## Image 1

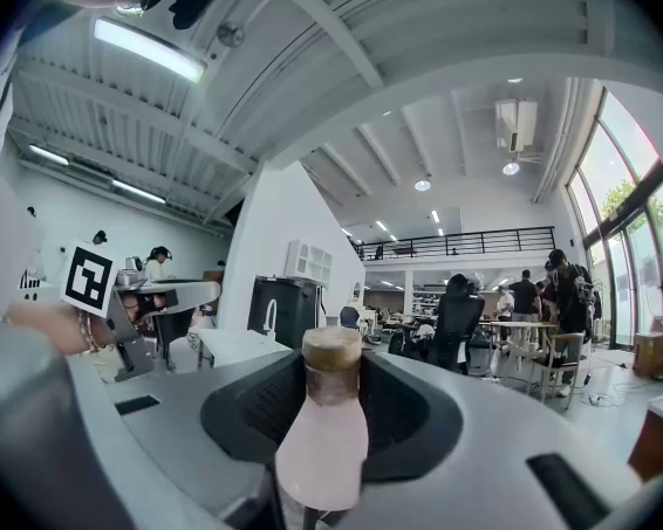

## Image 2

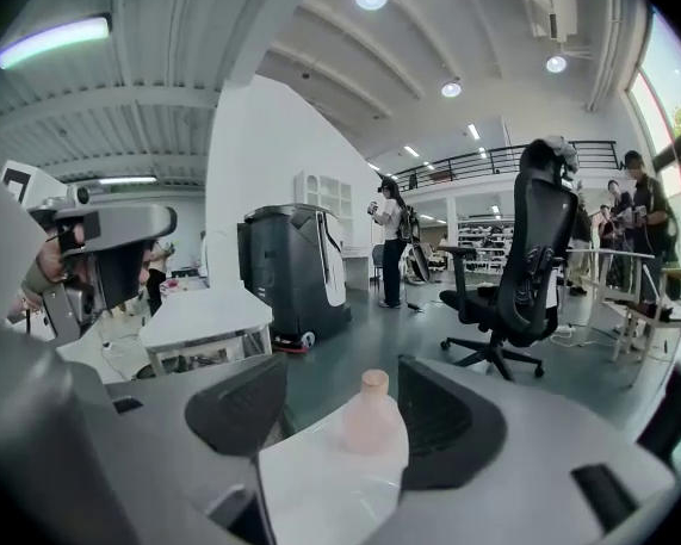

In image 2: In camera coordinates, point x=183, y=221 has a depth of 3.2 m.
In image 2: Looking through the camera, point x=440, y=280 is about 4.0 m away.
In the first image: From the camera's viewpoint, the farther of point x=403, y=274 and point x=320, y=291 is point x=403, y=274.
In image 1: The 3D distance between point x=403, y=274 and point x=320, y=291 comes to 6.0 m.
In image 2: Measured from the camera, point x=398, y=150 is 6.3 m away.
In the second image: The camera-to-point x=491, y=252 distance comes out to 5.0 m.
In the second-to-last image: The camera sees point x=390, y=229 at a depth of 8.3 m.
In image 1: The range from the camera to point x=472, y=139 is 4.0 m.
